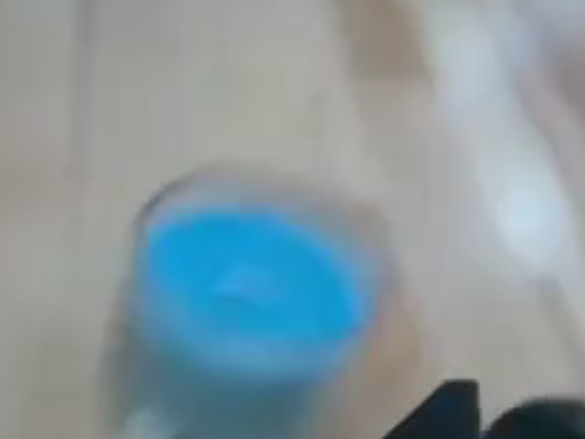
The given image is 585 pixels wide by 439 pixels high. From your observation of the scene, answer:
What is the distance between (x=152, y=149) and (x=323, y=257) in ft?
0.305

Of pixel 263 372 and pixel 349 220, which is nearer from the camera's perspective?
pixel 263 372

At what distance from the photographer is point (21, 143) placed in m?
0.274

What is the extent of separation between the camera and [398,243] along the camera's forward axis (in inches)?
11.19

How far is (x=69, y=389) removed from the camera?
0.215 meters

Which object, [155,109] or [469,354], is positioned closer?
[469,354]

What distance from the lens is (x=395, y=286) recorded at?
26.9 cm

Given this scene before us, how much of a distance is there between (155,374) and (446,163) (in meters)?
0.163

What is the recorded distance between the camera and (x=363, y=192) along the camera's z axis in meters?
0.299

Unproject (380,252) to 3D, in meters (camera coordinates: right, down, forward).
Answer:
(0.028, 0.010, 0.280)

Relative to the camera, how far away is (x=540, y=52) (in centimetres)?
41.9

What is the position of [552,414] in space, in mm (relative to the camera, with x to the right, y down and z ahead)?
(67, 50, 228)

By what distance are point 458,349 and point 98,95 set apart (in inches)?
5.30

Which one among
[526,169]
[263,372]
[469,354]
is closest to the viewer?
[263,372]

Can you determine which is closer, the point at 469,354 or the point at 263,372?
the point at 263,372

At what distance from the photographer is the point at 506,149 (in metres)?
0.345

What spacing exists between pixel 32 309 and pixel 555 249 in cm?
16.7

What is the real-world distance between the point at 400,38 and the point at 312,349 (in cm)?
22.3

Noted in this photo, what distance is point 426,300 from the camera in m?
0.268

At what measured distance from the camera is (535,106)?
1.233 ft

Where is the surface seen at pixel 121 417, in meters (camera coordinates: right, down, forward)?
(-0.036, 0.044, 0.210)

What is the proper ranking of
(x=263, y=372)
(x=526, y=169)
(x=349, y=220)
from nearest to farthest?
(x=263, y=372) < (x=349, y=220) < (x=526, y=169)

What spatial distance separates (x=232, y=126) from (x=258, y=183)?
29 mm
